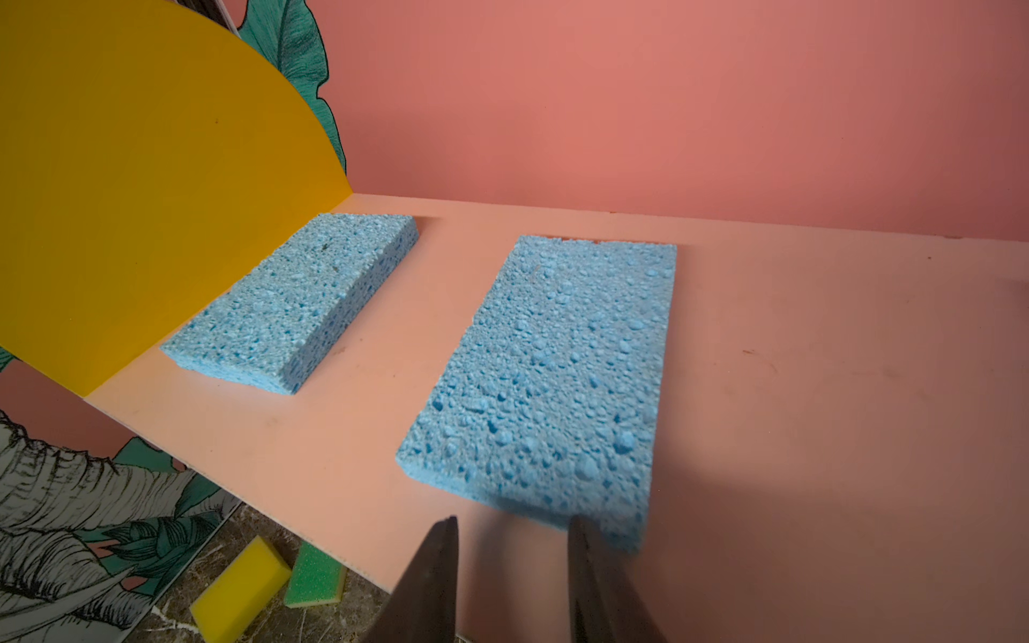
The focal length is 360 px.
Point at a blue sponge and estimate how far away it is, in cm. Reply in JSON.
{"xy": [530, 434], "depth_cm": 10.9}
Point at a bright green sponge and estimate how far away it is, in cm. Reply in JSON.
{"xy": [319, 574], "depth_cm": 47.9}
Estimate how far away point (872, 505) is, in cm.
9.5
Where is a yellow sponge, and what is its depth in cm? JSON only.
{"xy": [255, 577], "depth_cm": 47.9}
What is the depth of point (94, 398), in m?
0.18
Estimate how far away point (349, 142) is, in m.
0.54
